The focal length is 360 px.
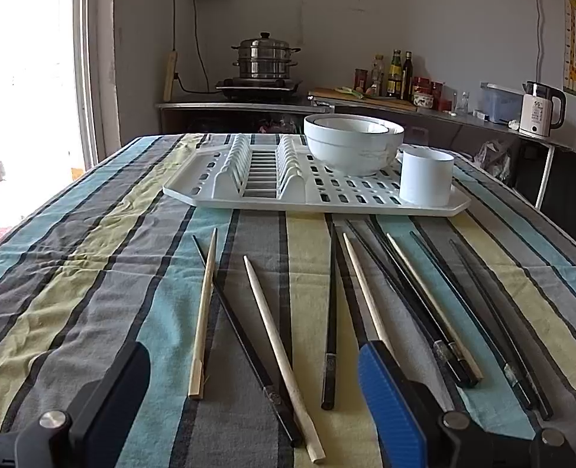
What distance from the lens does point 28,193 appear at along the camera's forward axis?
6.287 feet

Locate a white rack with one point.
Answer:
(316, 194)

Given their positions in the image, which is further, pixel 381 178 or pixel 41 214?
pixel 381 178

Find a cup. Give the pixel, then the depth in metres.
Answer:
[425, 175], 0.415 metres

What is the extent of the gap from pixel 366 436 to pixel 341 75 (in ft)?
5.96

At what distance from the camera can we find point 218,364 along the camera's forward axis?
20.5cm

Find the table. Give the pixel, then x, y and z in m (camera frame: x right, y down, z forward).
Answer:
(32, 317), at (-0.189, 0.061, 0.218)

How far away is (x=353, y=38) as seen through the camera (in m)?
1.63

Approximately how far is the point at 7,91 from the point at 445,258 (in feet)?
9.63

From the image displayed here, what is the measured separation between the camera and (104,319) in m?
0.23

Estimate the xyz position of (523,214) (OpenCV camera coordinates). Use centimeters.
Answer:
(36.4, -3.3, 47.5)

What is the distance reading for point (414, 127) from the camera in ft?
5.41

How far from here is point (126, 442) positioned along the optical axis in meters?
0.15

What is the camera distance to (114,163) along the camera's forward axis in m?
0.58

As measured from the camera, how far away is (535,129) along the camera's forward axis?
1.24m

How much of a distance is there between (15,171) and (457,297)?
2.98 meters

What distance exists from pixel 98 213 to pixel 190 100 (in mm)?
1260

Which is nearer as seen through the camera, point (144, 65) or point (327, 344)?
point (327, 344)

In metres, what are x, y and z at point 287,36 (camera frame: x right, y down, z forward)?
(0.020, -1.017, 1.679)

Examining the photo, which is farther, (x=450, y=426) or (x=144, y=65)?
(x=144, y=65)
